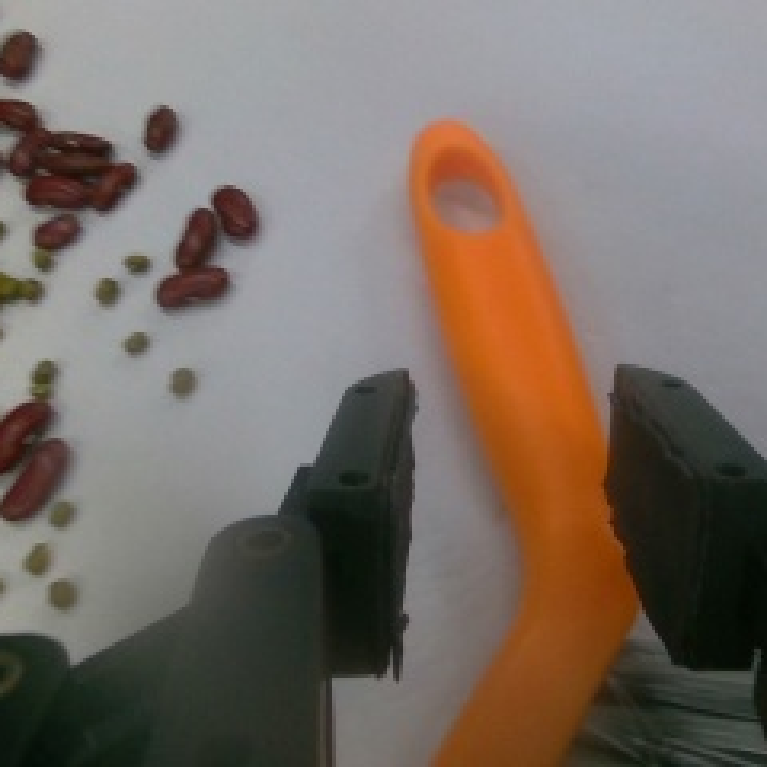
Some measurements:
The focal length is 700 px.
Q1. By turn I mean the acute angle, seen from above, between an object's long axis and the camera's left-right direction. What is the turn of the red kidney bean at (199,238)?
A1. Roughly 75 degrees

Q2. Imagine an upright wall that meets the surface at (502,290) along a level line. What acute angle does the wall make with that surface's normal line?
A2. Roughly 11 degrees

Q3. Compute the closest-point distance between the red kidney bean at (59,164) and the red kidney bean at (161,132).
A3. Roughly 10 mm

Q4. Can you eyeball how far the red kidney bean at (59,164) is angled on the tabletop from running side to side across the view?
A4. Roughly 6 degrees

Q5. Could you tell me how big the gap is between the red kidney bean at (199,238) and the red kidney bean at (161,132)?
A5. Roughly 26 mm

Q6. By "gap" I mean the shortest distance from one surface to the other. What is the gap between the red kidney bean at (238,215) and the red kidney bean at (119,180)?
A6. Roughly 23 mm

